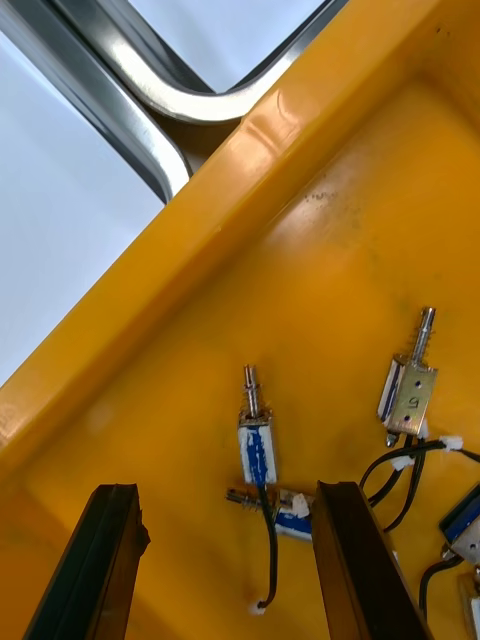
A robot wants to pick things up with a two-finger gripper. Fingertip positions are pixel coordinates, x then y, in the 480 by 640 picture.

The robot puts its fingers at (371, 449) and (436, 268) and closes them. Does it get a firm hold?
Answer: No

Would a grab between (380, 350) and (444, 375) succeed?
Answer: Yes

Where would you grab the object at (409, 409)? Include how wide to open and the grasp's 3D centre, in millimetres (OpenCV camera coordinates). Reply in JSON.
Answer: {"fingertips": [[368, 354], [451, 375]], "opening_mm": 37, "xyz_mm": [78, 24, 170]}

